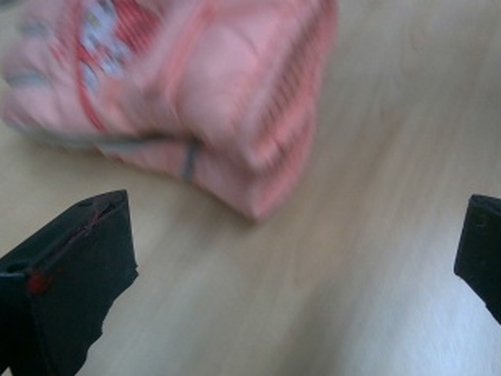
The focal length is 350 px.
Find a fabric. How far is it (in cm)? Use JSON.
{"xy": [174, 83], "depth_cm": 16.3}
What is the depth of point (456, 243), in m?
0.190
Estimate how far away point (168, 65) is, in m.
0.164
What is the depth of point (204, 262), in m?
0.191
